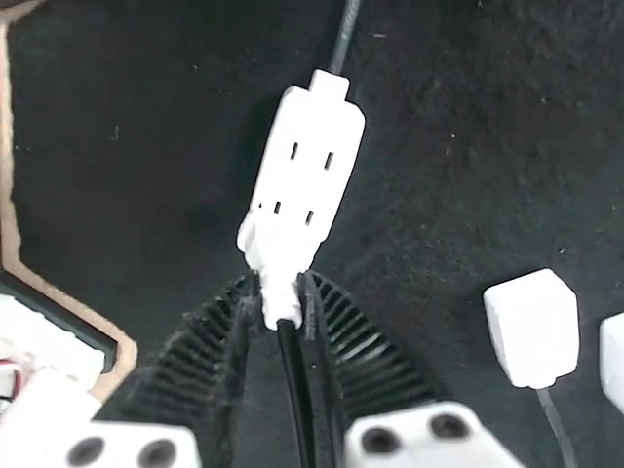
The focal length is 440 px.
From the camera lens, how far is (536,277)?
0.186 meters

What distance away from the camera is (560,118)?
0.163 metres

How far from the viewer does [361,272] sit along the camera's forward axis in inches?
7.41

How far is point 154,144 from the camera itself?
161 millimetres

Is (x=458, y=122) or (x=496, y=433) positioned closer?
(x=458, y=122)

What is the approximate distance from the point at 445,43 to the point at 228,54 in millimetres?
73

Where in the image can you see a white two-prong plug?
(270, 264)

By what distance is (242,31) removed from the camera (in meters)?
0.146

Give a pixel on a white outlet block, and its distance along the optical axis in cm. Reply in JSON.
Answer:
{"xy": [304, 175], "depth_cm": 14.8}

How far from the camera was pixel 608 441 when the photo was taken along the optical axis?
0.244 metres

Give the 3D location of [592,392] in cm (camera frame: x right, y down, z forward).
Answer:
(14.6, 8.3, 22.6)

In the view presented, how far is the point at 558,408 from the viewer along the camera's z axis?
22.9 cm

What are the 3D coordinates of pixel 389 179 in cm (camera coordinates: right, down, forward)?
(3.2, -1.9, 17.1)

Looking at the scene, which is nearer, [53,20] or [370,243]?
[53,20]

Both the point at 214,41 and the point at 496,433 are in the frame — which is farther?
the point at 496,433

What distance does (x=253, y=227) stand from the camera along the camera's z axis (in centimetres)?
14.3

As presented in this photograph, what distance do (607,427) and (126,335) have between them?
0.834ft

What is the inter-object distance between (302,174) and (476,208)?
0.249 ft

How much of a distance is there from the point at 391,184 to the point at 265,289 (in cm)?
7.4
